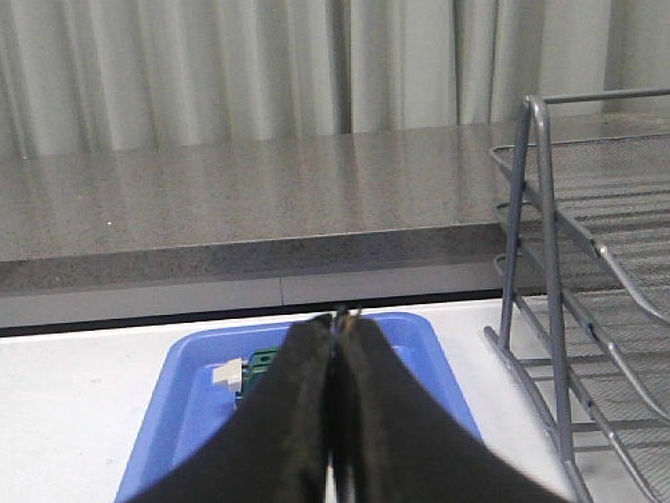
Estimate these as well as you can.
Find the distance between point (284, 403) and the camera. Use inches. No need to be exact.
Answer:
4
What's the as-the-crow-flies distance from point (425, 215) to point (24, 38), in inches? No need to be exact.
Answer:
35
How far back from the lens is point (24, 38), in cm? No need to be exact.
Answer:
121
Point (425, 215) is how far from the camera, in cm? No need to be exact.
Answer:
78
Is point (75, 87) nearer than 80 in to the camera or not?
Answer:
yes
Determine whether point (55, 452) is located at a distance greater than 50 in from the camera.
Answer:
no
